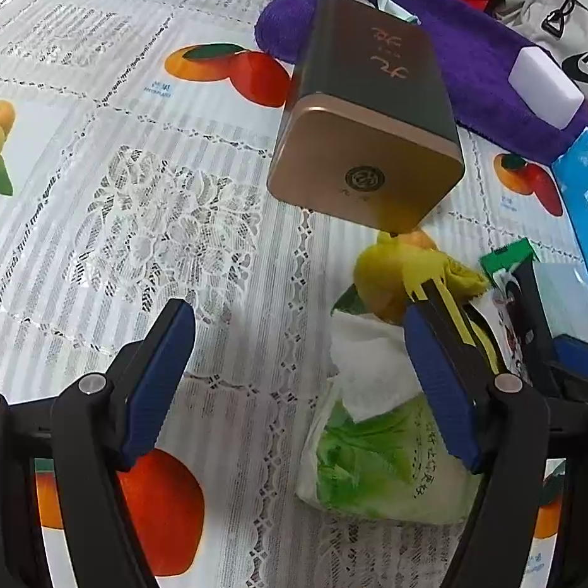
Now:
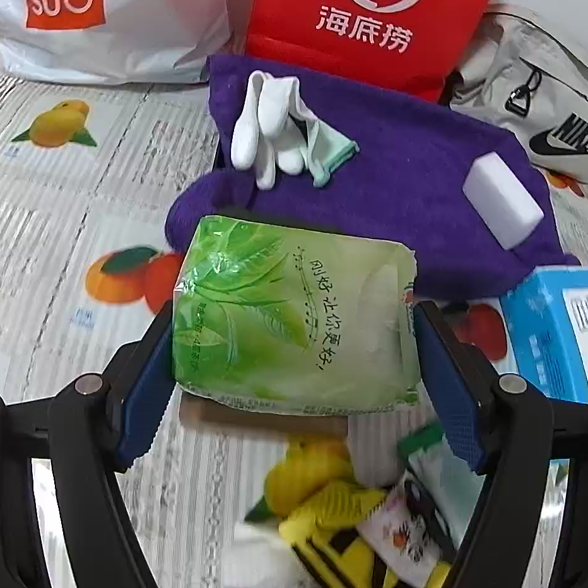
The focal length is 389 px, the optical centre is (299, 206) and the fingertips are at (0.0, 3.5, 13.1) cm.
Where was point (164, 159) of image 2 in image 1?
out of view
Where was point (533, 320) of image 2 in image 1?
[586, 175]
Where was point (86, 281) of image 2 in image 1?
[166, 63]
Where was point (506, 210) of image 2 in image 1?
[551, 88]
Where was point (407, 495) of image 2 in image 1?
[505, 303]
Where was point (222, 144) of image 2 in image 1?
out of view
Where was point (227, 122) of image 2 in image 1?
out of view
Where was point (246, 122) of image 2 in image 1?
out of view
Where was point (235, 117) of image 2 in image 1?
out of view
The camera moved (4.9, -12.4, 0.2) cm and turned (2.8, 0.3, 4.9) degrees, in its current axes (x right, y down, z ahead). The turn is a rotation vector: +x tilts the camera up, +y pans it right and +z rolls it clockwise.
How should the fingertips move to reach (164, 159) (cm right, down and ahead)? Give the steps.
Match in image 1: out of view, so can't triangulate
Estimated depth ≈ 30.6 cm
Right of the camera ≈ -11.2 cm
Down from the camera ≈ -3.9 cm
Offset = (right, down, depth) - fingertips = (-11.2, -3.9, 30.6) - (0.0, 3.5, 13.1) = (-11.2, -7.4, 17.5) cm
Is that point where the fingertips would close? no
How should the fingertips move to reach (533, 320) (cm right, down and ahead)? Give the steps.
Match in image 1: (586, 175)
Lens distortion: too large to triangulate
Estimated depth ≈ 25.8 cm
Right of the camera ≈ 18.5 cm
Down from the camera ≈ 9.0 cm
Offset = (right, down, depth) - fingertips = (18.5, 9.0, 25.8) - (0.0, 3.5, 13.1) = (18.5, 5.5, 12.7) cm
Is that point where the fingertips would close? no
